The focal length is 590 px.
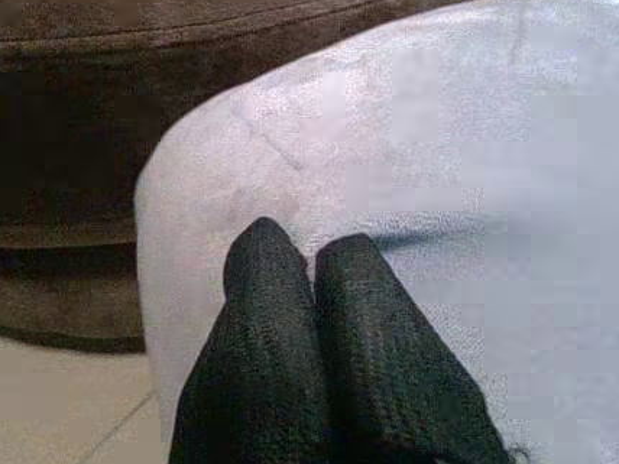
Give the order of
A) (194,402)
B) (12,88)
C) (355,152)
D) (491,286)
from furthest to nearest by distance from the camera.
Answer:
(12,88) > (355,152) > (491,286) > (194,402)

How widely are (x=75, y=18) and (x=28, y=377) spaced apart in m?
0.39

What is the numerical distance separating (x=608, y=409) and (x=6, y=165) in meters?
0.29

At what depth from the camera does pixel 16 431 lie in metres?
0.50

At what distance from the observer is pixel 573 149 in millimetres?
138

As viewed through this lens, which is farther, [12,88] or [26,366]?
[26,366]

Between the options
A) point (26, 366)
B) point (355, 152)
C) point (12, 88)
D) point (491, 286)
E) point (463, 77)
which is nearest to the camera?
point (491, 286)

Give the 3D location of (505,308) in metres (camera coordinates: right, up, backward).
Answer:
(0.033, -0.013, -0.102)

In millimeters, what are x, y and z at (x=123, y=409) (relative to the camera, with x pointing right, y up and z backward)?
(-163, -156, -511)

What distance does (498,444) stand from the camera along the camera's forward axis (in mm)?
63

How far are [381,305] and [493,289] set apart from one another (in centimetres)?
3.9

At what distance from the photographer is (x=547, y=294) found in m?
0.10

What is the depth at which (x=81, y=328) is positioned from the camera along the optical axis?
480 millimetres

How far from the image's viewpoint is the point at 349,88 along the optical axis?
0.16m

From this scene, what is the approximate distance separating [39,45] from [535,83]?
0.670ft

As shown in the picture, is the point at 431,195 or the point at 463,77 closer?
the point at 431,195

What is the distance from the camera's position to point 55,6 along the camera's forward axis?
247 mm

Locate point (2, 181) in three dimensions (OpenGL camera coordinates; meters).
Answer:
(-0.165, 0.027, -0.304)

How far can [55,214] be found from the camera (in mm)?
333

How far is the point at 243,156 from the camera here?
0.15 metres

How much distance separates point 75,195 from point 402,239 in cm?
26.0

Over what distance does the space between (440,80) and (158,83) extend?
0.519 ft

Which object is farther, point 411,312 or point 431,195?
point 431,195
